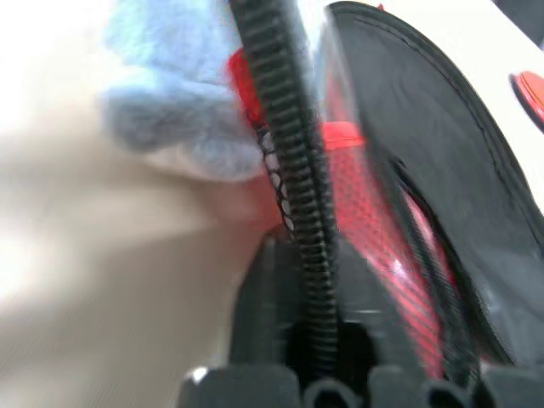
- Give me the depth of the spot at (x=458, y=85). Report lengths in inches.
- 10.7 in
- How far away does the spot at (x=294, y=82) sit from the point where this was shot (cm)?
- 6.4 cm
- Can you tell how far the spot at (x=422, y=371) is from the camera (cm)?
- 6.0 cm
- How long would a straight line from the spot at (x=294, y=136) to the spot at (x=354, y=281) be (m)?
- 0.031 m
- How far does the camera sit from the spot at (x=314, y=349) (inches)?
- 2.5 in
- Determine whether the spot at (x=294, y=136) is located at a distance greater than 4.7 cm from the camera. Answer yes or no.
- yes
